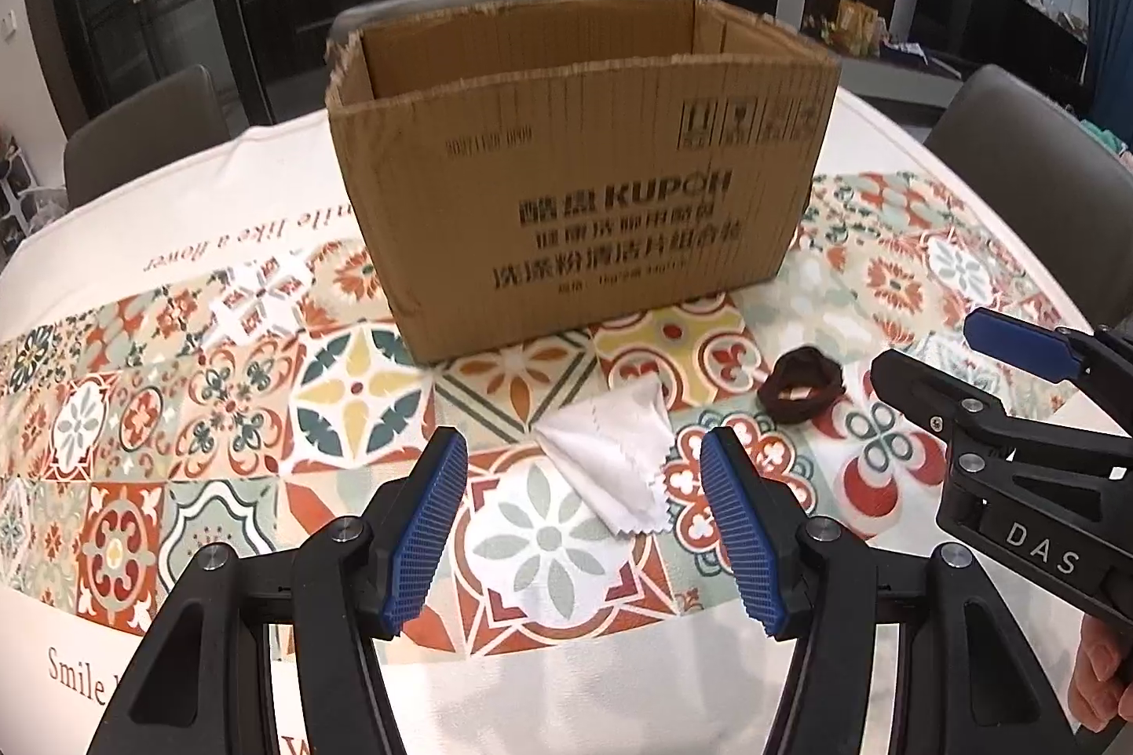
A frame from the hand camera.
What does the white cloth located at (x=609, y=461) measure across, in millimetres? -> 50 mm
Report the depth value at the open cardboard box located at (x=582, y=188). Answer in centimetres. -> 19.9 cm
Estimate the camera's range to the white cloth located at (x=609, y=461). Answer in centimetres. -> 19.8 cm
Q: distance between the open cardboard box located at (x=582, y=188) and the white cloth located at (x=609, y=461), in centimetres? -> 11.6 cm
